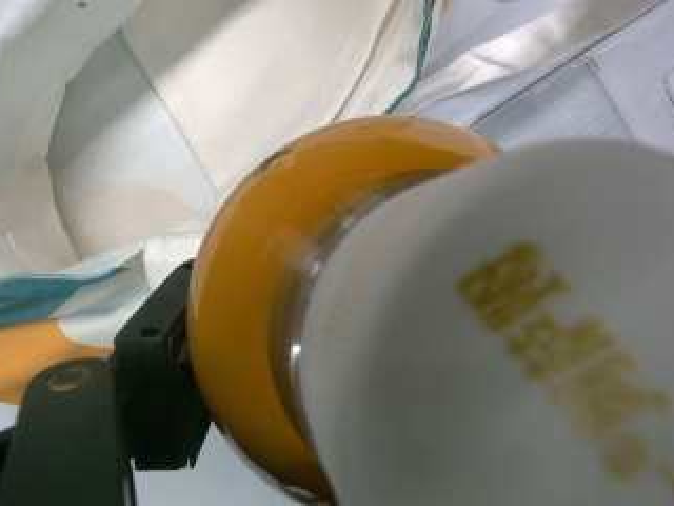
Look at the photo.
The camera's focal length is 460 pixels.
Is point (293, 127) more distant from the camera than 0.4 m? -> no
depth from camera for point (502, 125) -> 0.292 m
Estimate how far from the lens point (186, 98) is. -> 0.258 m
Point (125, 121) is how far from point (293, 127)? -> 0.095 m
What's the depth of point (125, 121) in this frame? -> 0.254 m
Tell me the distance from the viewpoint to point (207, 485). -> 0.268 m
